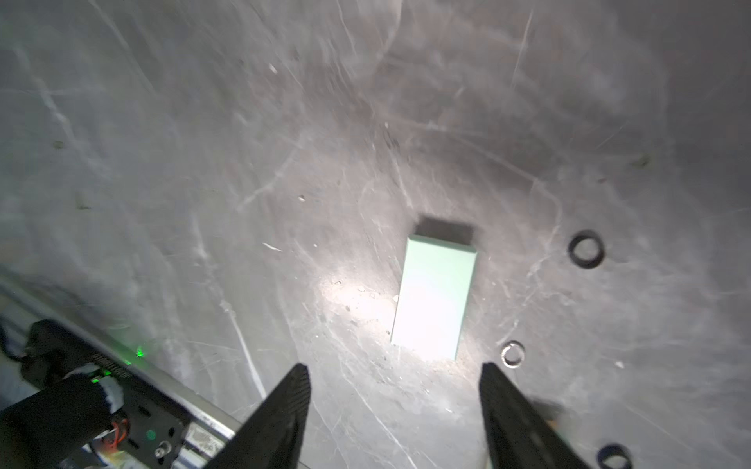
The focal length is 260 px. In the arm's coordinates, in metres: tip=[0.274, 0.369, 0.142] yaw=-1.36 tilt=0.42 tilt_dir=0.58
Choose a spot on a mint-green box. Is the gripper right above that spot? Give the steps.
Mint-green box: pixel (435, 296)
Where the gripper would land: (410, 291)
Error right in the image ≈ 0.018 m
Error up in the image ≈ -0.003 m
Image right, in the arm's axes = (cos(yaw), sin(yaw)) = (cos(-1.36), sin(-1.36)) = (0.209, -0.978)
Image up, in the arm's axes = (-sin(yaw), cos(yaw)) = (0.978, 0.209)
Move = error right * image right + error up * image up = 0.018 * (0.209, -0.978) + (-0.003) * (0.978, 0.209) = (0.001, -0.018) m
New position = tip + move = (0.274, 0.369) + (0.001, -0.018) = (0.275, 0.351) m
Distance to move = sqrt(0.001^2 + (-0.018)^2) = 0.018 m
Lined up (within 0.02 m)? 0.018 < 0.02, so yes
